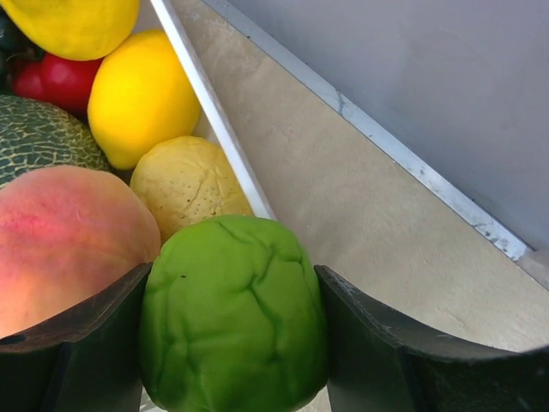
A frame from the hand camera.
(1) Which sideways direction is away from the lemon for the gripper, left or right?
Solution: right
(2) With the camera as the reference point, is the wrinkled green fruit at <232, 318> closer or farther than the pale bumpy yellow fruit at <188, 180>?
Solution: closer
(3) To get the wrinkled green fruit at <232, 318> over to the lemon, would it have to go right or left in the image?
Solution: left
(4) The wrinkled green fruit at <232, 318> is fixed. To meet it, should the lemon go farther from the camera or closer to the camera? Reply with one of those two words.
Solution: closer
